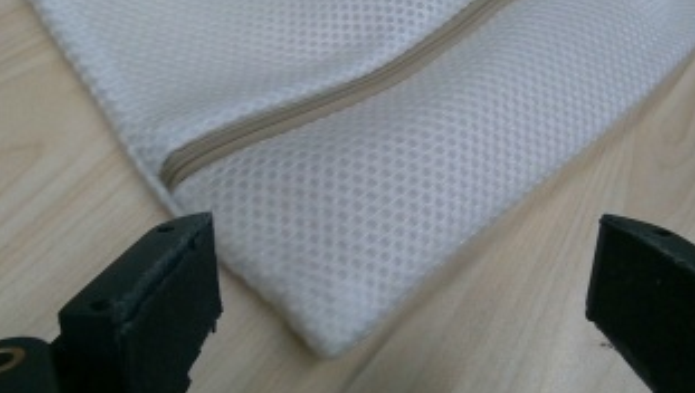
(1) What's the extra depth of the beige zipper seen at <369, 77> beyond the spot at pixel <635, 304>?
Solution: About 84 millimetres
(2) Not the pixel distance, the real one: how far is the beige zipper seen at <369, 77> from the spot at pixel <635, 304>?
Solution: About 111 millimetres
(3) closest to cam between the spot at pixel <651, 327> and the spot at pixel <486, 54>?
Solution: The spot at pixel <651, 327>
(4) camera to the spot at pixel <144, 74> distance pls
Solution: About 166 millimetres
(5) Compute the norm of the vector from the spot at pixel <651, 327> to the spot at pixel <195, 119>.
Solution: About 118 millimetres
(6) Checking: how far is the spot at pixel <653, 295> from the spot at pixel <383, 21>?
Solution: About 132 millimetres
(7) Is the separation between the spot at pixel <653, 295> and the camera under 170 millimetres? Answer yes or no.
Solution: Yes
